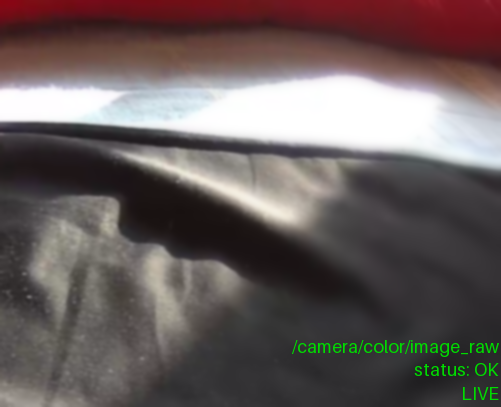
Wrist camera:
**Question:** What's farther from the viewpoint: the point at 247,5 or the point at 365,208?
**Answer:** the point at 247,5

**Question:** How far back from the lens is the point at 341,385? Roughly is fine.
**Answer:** around 23 cm

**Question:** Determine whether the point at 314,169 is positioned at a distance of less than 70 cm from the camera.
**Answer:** yes

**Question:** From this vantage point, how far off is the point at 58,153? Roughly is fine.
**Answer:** around 31 cm

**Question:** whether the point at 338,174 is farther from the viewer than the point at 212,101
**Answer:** no

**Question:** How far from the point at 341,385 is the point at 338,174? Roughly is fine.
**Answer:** around 17 cm

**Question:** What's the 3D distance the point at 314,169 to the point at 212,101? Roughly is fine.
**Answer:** around 10 cm

